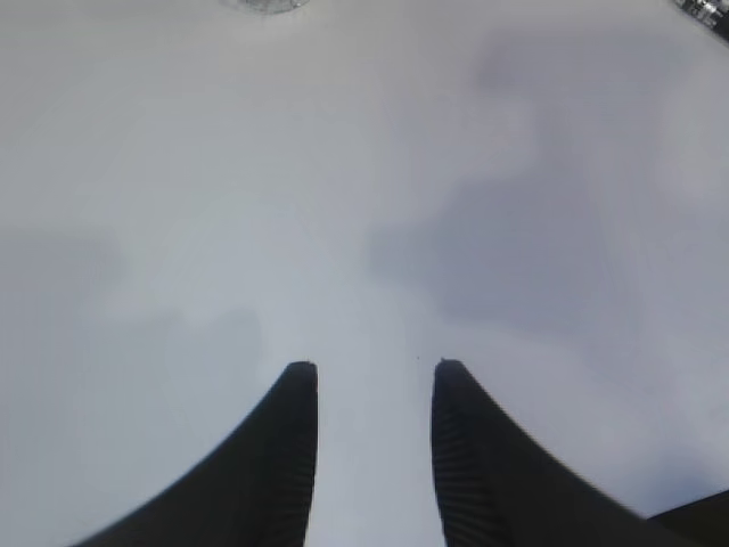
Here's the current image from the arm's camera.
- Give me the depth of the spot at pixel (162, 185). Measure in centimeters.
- 27.7 centimeters
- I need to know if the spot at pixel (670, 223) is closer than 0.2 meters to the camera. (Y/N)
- N
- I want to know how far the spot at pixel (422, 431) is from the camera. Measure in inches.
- 9.7 inches
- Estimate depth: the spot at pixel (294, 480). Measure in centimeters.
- 9.1 centimeters
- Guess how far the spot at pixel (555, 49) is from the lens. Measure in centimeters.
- 27.6 centimeters
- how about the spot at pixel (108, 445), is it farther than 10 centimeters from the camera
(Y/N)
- Y
